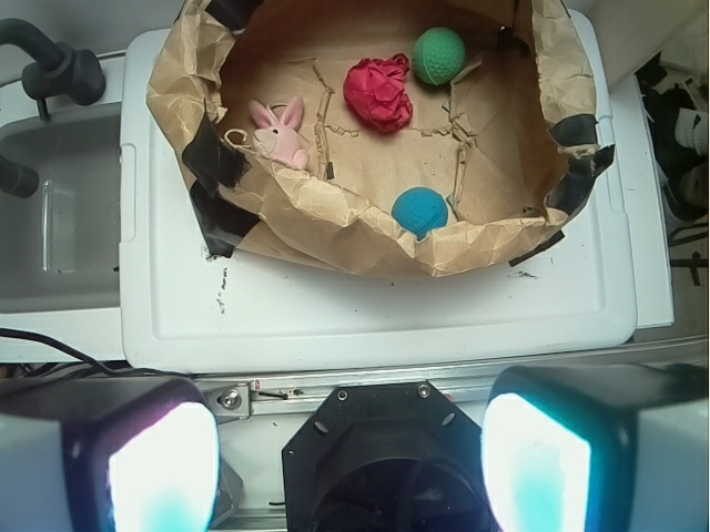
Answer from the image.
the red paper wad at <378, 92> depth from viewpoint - 0.261 m
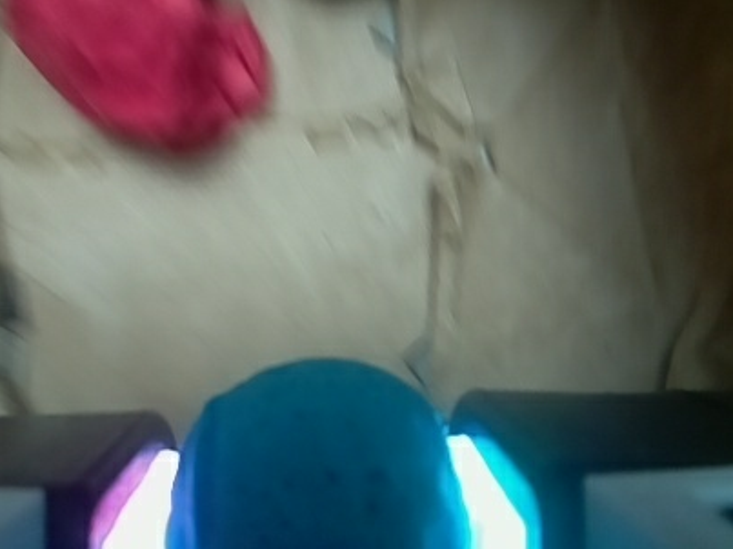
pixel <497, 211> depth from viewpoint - 0.154 m
